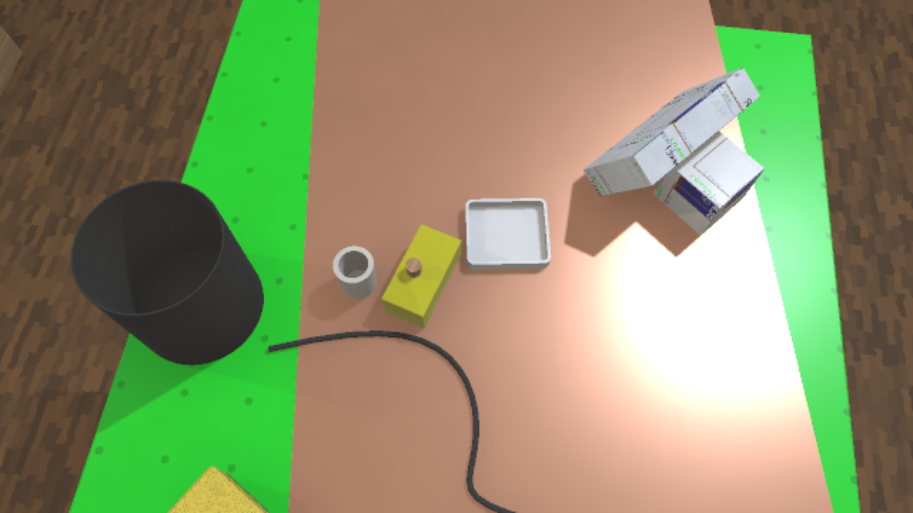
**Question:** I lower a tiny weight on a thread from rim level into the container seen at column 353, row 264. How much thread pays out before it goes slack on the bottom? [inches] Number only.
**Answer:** 1.3

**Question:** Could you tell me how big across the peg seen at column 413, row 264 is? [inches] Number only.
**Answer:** 0.5

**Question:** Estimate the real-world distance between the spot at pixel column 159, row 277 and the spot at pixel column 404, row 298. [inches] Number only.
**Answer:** 7.8

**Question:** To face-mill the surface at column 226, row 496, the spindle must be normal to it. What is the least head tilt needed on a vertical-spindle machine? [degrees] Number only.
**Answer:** 0

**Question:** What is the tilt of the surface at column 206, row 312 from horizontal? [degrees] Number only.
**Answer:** 90

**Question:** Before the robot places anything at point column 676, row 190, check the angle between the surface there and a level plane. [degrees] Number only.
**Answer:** 90

